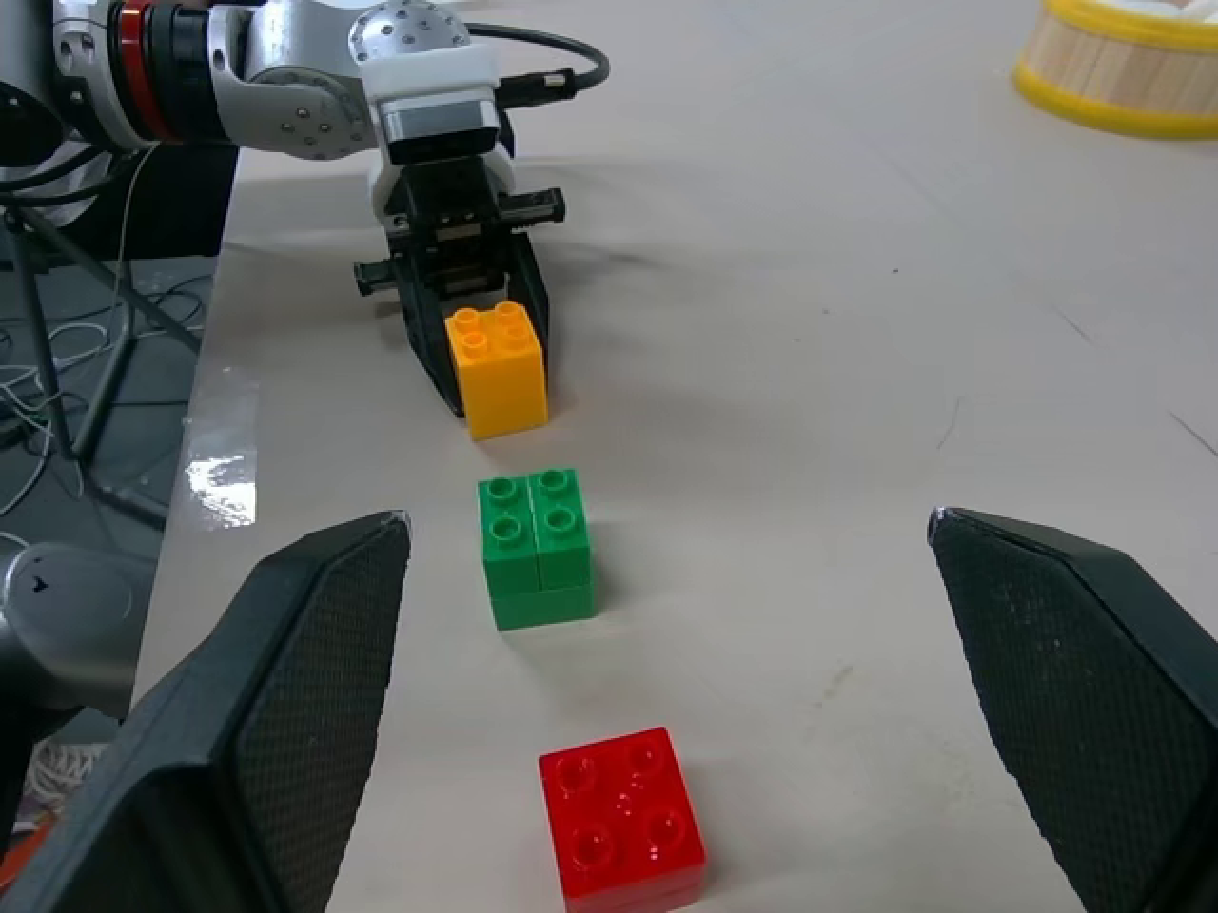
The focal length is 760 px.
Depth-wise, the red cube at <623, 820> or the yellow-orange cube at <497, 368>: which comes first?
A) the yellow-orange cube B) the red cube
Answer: B)
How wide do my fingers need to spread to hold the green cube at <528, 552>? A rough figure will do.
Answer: 30 millimeters
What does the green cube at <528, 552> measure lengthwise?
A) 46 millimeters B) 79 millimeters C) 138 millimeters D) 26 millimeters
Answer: A)
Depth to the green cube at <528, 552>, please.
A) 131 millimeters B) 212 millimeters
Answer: B)
